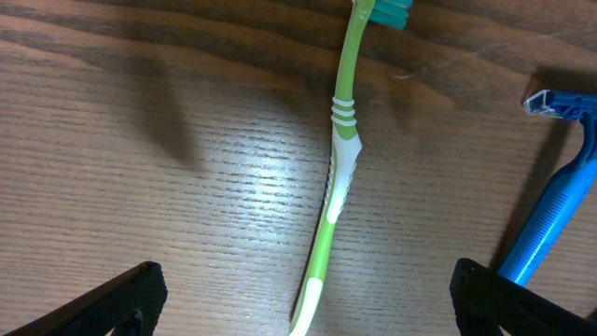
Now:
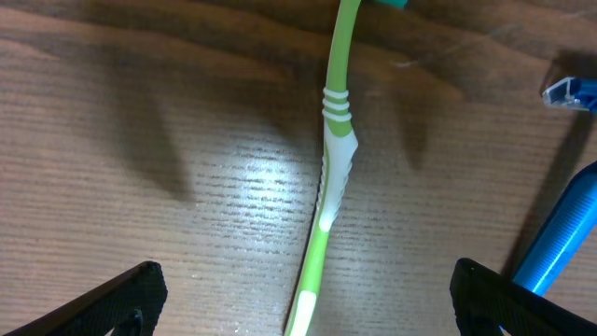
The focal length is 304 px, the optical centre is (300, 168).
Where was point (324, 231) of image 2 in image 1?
[330, 223]
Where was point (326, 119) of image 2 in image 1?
[335, 123]
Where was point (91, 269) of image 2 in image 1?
[119, 257]
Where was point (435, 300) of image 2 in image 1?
[430, 289]
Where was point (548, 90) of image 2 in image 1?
[528, 100]
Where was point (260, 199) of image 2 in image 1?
[274, 194]
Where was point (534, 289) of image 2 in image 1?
[519, 278]
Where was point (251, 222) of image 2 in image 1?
[265, 215]
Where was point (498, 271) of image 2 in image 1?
[487, 262]
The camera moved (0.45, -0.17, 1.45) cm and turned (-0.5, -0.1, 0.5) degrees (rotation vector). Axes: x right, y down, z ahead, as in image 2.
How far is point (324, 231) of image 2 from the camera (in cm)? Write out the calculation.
In image 1: (330, 223)
Lens distortion: small
Without the rotation = (330, 223) rotated by (0.5, 0.1, -0.5) degrees = (331, 220)
Shift in y = 220 - 231 = -11 px
Pixels from centre = 220 - 168 = 52 px
Depth = (focal length * move down - pixels from centre * move ahead) / shift = (304 * (-0.17) - 52 * 1.45) / (-11) = (-51.68 - 75.4) / (-11) = -127.08 / (-11) = 11.6 cm
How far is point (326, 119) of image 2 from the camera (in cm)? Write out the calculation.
In image 1: (335, 123)
Lens distortion: small
Without the rotation = (335, 123) rotated by (0.5, 0.1, -0.5) degrees = (335, 120)
Shift in x = 335 - 326 = 9 px, too small to triangulate
Depth: about 9.9 cm
